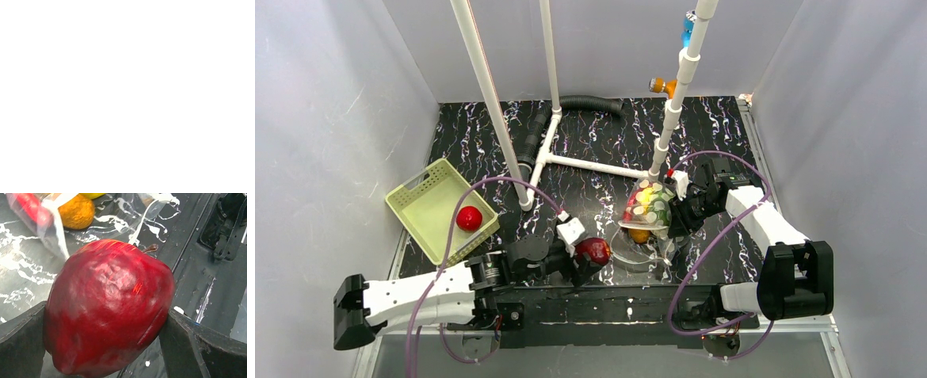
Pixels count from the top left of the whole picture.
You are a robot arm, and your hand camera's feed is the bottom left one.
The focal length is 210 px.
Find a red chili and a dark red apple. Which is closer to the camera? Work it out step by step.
Red chili: at (19, 197), depth ≈ 29.2 cm
Dark red apple: at (109, 303), depth ≈ 10.2 cm
Comparison: 10.2 < 29.2
Closer: dark red apple
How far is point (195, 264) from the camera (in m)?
0.349
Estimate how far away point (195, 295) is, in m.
0.329
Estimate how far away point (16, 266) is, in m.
0.296
